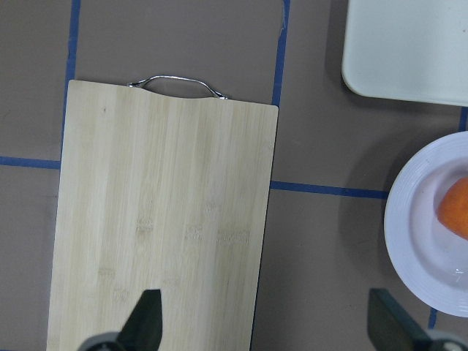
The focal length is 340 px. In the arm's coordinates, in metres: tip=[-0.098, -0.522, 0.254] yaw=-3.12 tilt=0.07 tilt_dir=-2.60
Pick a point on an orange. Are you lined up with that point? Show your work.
Orange: at (452, 211)
Where the gripper would land: (233, 210)
Gap right in the picture ≈ 0.259 m
Gap up in the picture ≈ -0.005 m
Picture right, in the arm's axes = (cos(yaw), sin(yaw)) = (cos(-3.12), sin(-3.12)) = (-1.000, -0.022)
Picture up, in the arm's axes = (-sin(yaw), cos(yaw)) = (0.022, -1.000)
Move = gap right · picture right + gap up · picture up = 0.259 · (-1.000, -0.022) + (-0.005) · (0.022, -1.000) = (-0.259, -0.001) m
Target = tip + move = (-0.098, -0.522) + (-0.259, -0.001) = (-0.357, -0.523) m
Distance to move = √((-0.259)² + (-0.001)²) = 0.259 m
Lined up (within 0.02 m)? 0.259 ≥ 0.02, so no
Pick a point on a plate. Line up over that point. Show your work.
Plate: at (428, 255)
Where the gripper would land: (233, 210)
Gap right in the picture ≈ 0.247 m
Gap up in the picture ≈ -0.064 m
Picture right, in the arm's axes = (cos(yaw), sin(yaw)) = (cos(-3.12), sin(-3.12)) = (-1.000, -0.022)
Picture up, in the arm's axes = (-sin(yaw), cos(yaw)) = (0.022, -1.000)
Move = gap right · picture right + gap up · picture up = 0.247 · (-1.000, -0.022) + (-0.064) · (0.022, -1.000) = (-0.248, 0.059) m
Target = tip + move = (-0.098, -0.522) + (-0.248, 0.059) = (-0.346, -0.463) m
Distance to move = √((-0.248)² + 0.059²) = 0.255 m
Already lined up (within 0.02 m)? 0.255 ≥ 0.02, so no
